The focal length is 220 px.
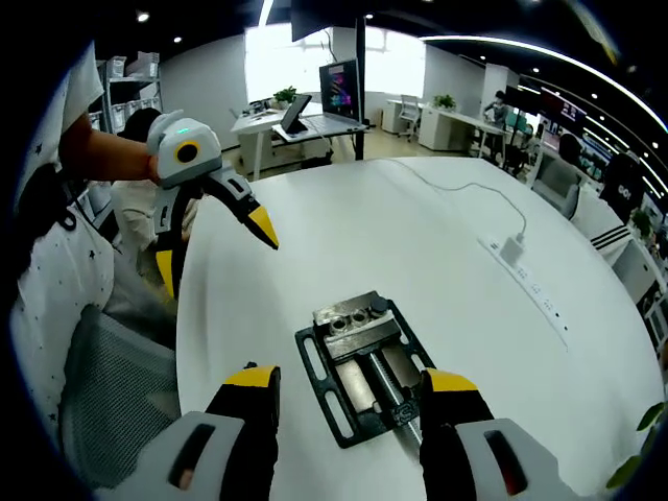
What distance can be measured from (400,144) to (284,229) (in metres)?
3.448

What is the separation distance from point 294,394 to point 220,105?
4.340 m

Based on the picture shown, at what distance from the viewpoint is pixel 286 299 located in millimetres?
303

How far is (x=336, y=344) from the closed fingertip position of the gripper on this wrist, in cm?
9.0

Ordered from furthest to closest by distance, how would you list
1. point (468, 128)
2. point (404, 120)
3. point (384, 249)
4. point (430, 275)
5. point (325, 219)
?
point (404, 120)
point (468, 128)
point (325, 219)
point (384, 249)
point (430, 275)

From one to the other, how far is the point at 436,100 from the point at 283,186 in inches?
142.52

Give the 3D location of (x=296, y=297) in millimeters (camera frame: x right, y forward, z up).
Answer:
(-67, 305, -48)

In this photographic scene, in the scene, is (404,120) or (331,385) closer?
(331,385)

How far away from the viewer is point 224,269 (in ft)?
1.118

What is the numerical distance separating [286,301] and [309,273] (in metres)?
0.058

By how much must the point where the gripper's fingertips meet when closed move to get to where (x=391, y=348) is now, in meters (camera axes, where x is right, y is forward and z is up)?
(0.047, 0.097, -0.028)

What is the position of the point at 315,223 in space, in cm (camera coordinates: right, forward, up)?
(-5.6, 42.4, 7.9)

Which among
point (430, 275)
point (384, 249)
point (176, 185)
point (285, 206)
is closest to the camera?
point (176, 185)

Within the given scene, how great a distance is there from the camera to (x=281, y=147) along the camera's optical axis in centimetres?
260.8

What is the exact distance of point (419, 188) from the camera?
54.1 cm

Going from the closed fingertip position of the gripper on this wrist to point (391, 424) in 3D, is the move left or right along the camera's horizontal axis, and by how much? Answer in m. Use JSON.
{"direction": "right", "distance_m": 0.042}

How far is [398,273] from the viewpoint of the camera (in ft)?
1.105

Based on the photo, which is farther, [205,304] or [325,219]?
[325,219]

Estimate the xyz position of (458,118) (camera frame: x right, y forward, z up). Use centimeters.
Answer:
(159.5, 229.4, 203.9)

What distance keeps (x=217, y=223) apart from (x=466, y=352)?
0.528 m

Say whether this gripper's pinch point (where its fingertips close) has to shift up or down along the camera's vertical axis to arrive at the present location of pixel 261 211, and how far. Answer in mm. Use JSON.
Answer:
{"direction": "up", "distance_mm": 119}

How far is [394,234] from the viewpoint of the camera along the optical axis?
40.4 centimetres

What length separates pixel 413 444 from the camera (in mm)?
169

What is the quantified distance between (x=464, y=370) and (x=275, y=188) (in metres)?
0.566

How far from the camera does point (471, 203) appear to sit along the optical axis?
50.9 centimetres

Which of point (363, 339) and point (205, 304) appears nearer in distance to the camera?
point (363, 339)

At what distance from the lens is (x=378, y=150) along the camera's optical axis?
2.803 m
